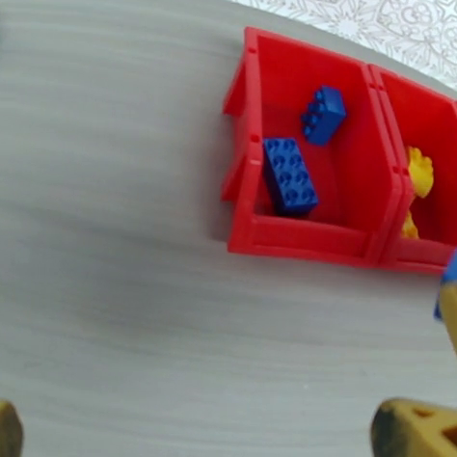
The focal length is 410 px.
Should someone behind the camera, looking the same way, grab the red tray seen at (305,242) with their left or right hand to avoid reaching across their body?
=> Right
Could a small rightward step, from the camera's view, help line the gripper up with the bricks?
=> Yes
